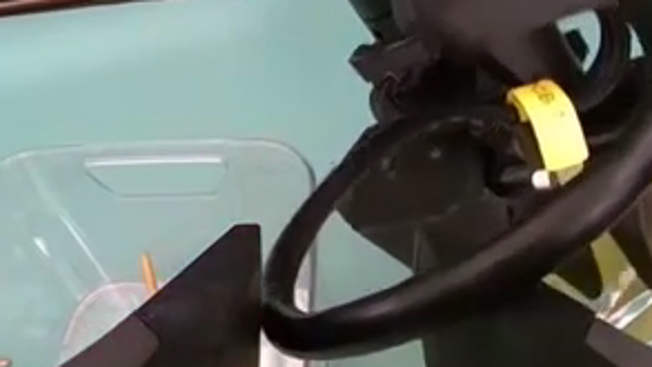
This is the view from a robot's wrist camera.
* **pixel (477, 359) distance from viewpoint (millimeters):** 84
* **pixel (72, 279) distance to camera (millimeters):** 408
* **depth at pixel (290, 3) (millimeters):** 532
* **distance from camera to pixel (34, 356) (millimeters):** 394
